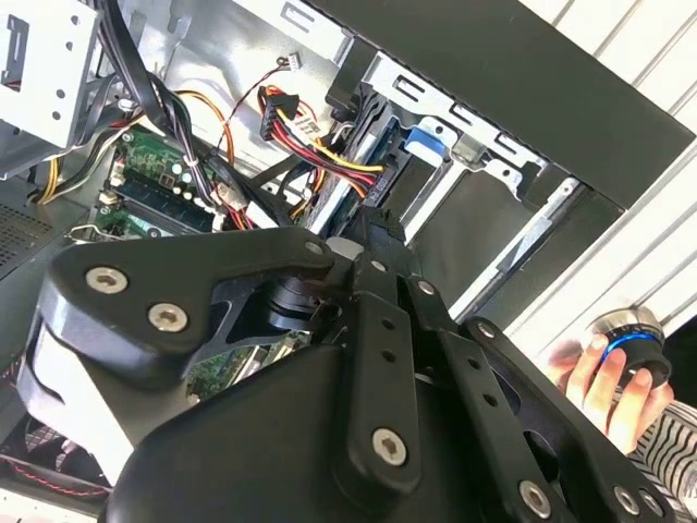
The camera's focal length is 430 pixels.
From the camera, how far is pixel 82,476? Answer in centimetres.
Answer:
Maybe 33.6 centimetres.
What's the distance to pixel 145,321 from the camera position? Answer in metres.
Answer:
0.067 metres.
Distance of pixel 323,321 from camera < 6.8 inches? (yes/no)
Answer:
yes
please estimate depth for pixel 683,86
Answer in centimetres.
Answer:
The depth is 31.4 centimetres.
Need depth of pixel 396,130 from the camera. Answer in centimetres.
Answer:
It's roughly 19.2 centimetres from the lens.
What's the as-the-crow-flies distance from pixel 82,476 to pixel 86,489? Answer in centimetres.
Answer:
They're about 1.2 centimetres apart.
